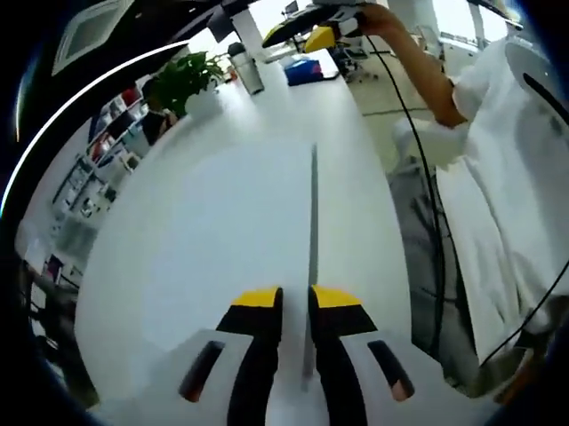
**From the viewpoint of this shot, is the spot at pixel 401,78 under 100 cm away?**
Nope

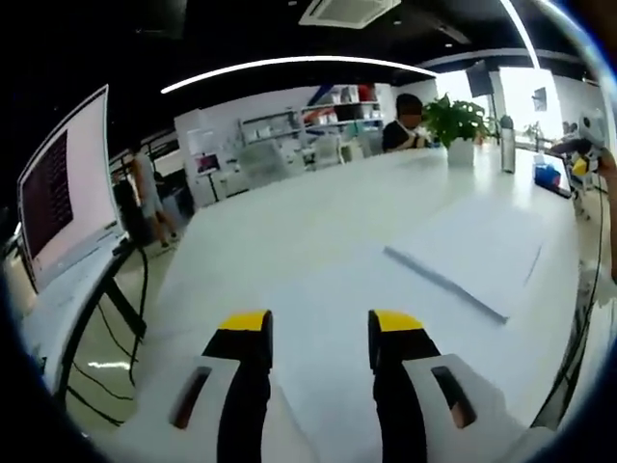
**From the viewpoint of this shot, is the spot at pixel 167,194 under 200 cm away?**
Nope

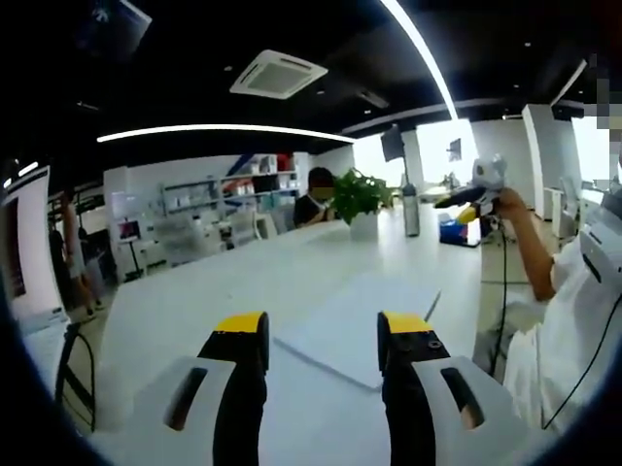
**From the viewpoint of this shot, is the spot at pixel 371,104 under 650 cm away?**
Yep

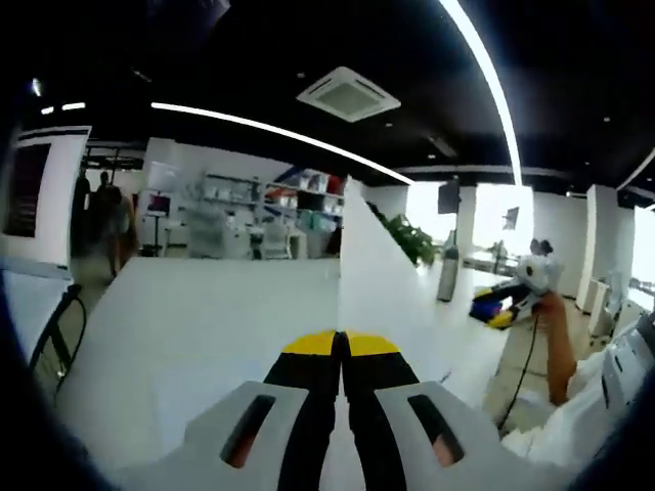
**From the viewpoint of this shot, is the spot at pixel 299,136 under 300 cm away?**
Nope

